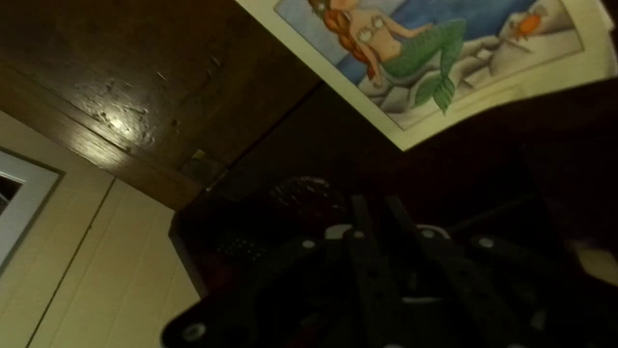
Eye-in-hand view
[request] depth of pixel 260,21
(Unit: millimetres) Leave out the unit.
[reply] 209
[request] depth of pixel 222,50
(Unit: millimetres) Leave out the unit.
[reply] 225
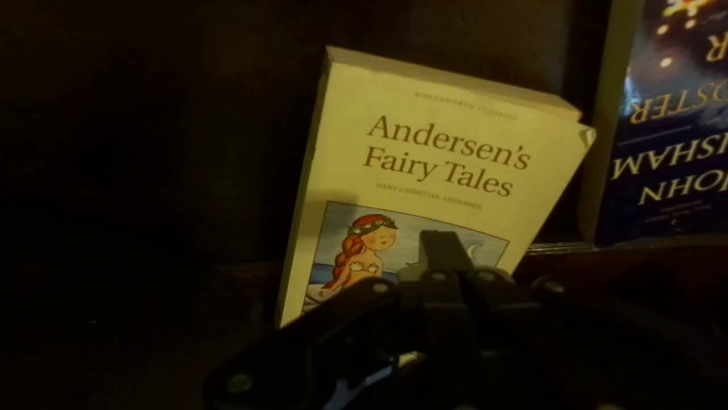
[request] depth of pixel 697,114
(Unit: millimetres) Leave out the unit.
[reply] 206
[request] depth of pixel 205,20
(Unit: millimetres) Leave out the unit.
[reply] 173
